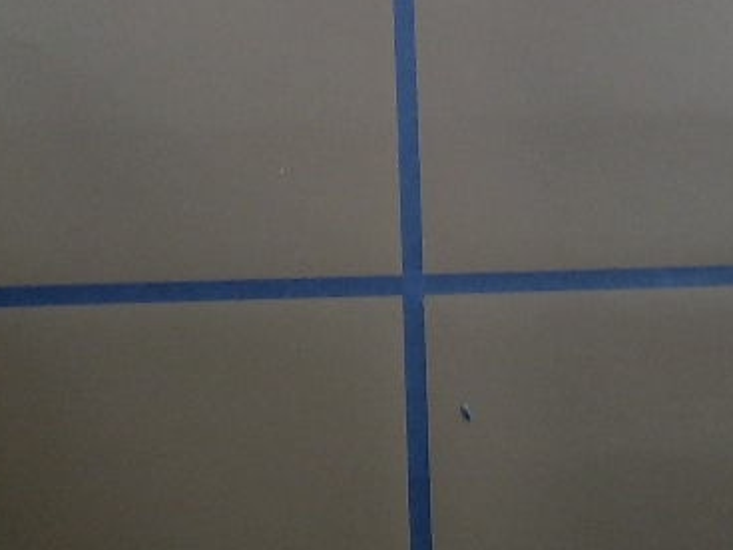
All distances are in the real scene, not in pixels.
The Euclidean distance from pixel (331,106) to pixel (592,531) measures 9.2 inches.
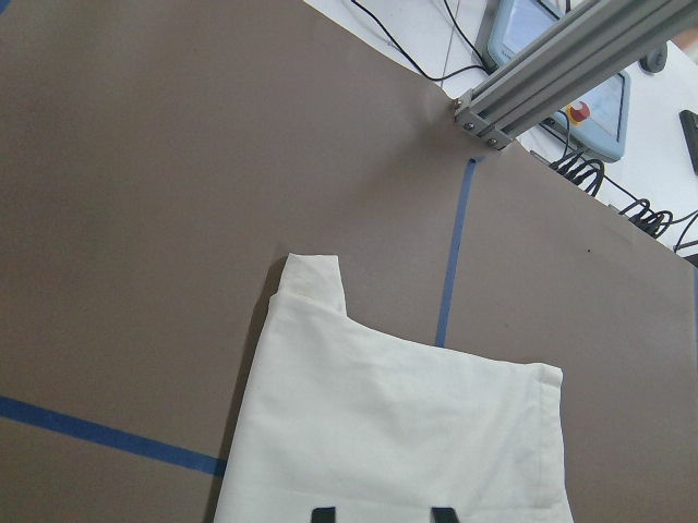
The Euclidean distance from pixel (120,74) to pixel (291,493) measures 12.4 inches.
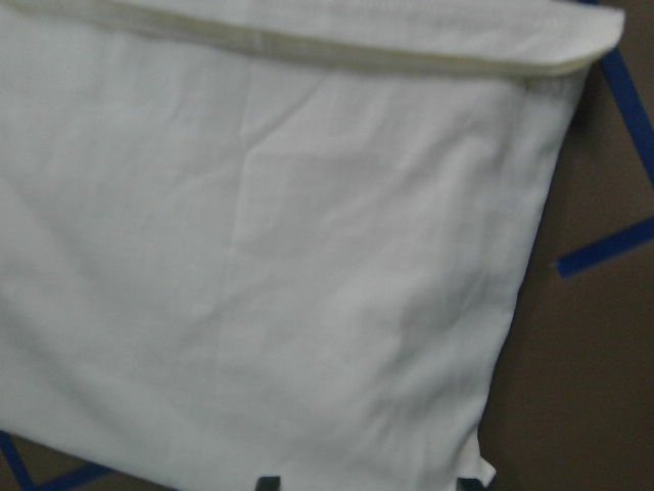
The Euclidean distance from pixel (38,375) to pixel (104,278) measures 2.9 inches.
